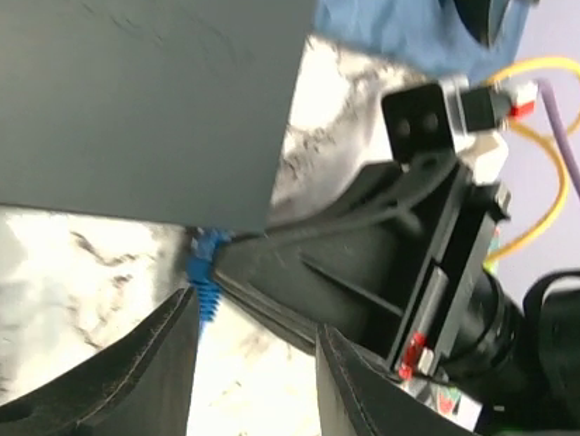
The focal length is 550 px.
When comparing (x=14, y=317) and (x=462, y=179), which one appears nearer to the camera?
(x=14, y=317)

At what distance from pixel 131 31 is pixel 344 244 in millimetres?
119

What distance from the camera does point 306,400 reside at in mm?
328

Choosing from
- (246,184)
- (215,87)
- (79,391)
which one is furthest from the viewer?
(246,184)

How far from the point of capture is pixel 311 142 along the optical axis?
26.8 cm

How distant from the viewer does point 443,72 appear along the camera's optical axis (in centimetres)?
37.3

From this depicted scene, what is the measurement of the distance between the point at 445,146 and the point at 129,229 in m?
0.17

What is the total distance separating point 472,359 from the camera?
0.856 ft

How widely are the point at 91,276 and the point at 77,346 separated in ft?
0.07

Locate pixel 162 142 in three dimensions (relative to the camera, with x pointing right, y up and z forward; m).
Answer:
(-0.034, 0.019, 0.146)

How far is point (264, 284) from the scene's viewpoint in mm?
197

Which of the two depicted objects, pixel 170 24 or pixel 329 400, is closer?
pixel 329 400

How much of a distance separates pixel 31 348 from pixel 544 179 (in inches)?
25.13

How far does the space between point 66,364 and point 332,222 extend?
0.11 m

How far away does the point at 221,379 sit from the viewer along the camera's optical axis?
240mm

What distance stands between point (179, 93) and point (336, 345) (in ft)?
0.25

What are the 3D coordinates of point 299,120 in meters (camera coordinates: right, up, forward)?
(0.004, 0.044, 0.254)

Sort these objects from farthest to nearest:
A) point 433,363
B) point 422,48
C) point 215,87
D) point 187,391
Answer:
point 422,48 → point 433,363 → point 215,87 → point 187,391

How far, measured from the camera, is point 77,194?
0.13 m

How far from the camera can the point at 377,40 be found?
0.899ft

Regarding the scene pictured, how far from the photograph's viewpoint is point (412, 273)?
0.23 metres

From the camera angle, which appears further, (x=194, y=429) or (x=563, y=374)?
(x=563, y=374)

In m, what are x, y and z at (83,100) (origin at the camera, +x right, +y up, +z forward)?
(-0.046, 0.026, 0.123)
